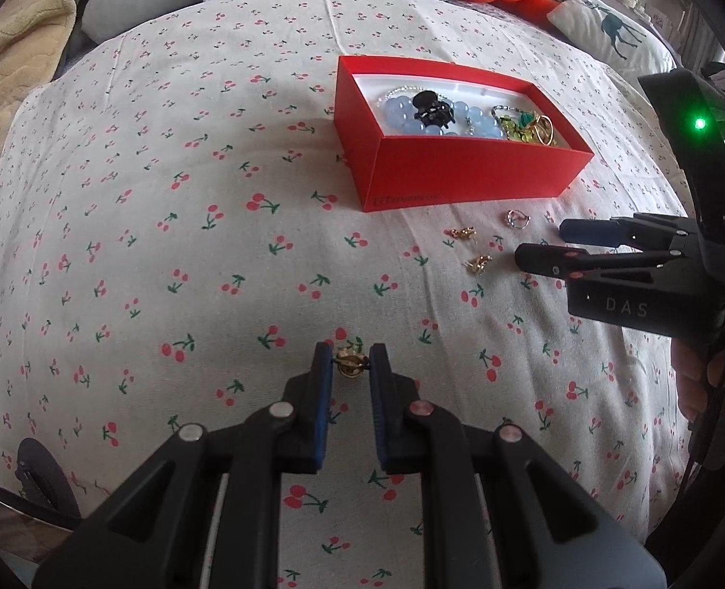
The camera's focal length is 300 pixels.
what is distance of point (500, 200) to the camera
18.8 cm
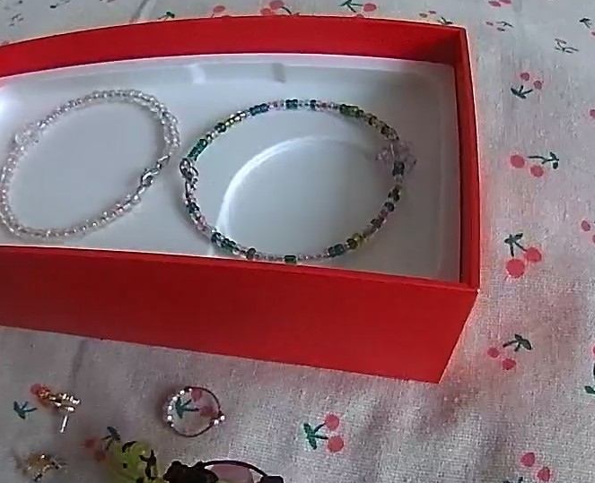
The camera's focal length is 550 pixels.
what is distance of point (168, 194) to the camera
15.8 cm
